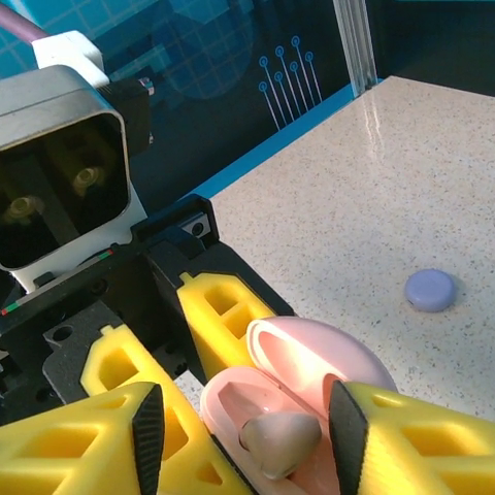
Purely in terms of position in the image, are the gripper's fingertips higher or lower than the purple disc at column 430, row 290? Lower
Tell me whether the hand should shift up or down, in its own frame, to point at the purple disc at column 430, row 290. Down
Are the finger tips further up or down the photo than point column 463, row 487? Up
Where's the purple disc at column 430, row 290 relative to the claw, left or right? Right
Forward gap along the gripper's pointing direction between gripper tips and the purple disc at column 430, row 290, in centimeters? 28.9 centimeters
